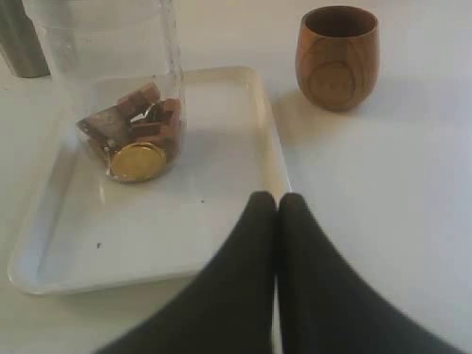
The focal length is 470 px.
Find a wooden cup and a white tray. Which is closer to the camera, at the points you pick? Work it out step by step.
Wooden cup: at (338, 45), depth: about 40.4 cm
White tray: at (96, 232), depth: about 33.5 cm
Comparison: 33.5 < 40.4
Closer to the camera: white tray
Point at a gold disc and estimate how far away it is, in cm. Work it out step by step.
Position in the image: (140, 161)
Edges: (110, 165), (166, 159)
Apparent span = sqrt((166 - 110)^2 + (165 - 159)^2) = 56 px
Physical span: about 4.2 cm
Depth = focal length * physical span / apparent span = 470 * 4.2 / 56 = 35.2 cm
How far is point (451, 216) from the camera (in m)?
0.341
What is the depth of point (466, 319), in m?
0.276
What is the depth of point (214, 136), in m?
0.422
